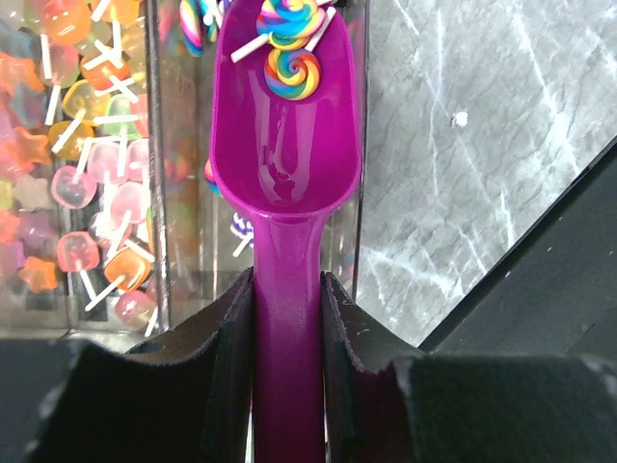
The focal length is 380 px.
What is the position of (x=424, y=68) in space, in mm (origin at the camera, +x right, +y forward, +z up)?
(62, 198, 87)

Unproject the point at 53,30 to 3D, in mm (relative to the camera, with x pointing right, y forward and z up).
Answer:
(-122, 179, 98)

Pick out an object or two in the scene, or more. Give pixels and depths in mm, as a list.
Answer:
- magenta scoop [285,145]: 156 mm

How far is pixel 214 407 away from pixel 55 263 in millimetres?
190

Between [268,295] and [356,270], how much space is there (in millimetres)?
109

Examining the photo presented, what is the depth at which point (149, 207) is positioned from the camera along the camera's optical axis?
0.201m

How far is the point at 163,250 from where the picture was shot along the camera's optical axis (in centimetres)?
15.5

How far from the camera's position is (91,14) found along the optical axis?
17.4 cm

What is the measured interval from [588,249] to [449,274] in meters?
0.081

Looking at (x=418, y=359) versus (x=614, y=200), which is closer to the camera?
(x=418, y=359)

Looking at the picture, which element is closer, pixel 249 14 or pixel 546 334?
pixel 249 14

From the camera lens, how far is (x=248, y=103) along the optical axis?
15.2 centimetres

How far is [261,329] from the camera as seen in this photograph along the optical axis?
118mm

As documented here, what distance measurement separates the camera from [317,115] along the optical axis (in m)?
0.155

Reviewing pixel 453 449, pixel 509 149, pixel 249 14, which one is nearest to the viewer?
pixel 453 449

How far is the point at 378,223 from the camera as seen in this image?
0.704ft

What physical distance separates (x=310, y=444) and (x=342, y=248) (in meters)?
0.119

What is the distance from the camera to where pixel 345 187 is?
13.5 cm
